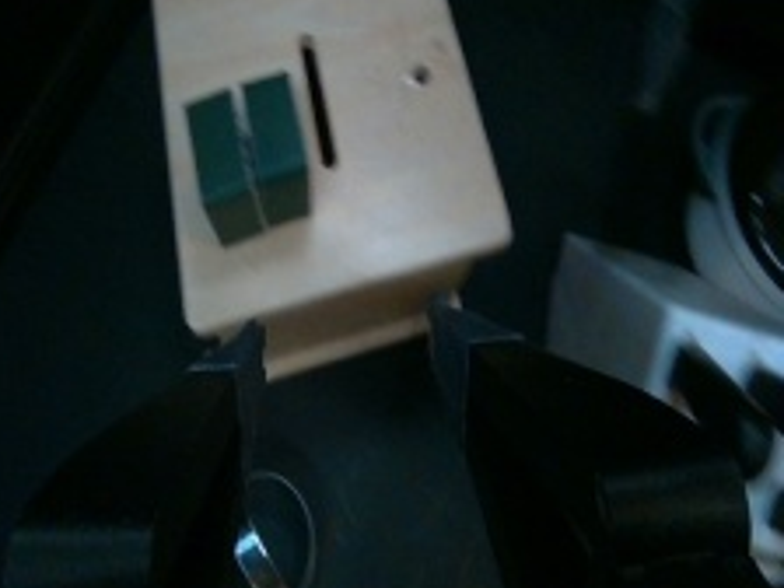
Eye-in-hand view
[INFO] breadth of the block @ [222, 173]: 2 cm
